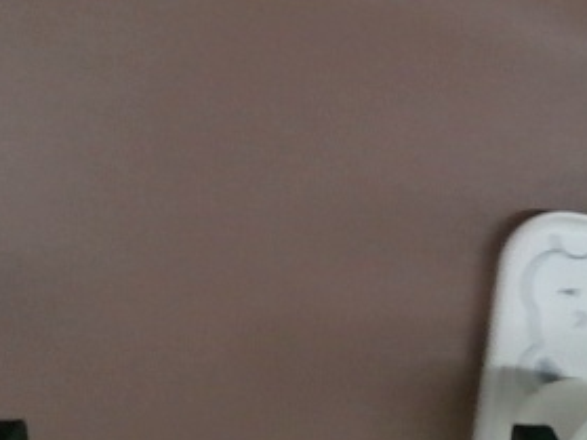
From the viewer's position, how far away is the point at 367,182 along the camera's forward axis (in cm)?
44.0

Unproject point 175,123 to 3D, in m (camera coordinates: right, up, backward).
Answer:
(-0.062, 0.051, -0.430)

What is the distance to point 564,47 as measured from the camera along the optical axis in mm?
446

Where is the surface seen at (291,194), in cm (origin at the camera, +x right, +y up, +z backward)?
(-0.1, 1.4, -43.7)

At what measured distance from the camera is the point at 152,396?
0.436 meters

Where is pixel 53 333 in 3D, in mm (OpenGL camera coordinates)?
(-123, -58, -430)

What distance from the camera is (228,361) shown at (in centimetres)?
43.8

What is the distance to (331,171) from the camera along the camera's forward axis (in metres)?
0.438

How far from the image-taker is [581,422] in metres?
0.420

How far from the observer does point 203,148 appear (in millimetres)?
432

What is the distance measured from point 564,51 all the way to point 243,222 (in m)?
0.203

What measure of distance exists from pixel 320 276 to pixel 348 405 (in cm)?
7.0

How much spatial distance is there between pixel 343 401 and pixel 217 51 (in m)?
0.198

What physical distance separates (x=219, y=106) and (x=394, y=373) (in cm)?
17.1

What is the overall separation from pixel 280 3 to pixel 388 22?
0.194 ft

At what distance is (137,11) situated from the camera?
0.425 m

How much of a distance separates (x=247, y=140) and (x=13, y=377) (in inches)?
6.74

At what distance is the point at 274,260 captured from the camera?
0.438 meters
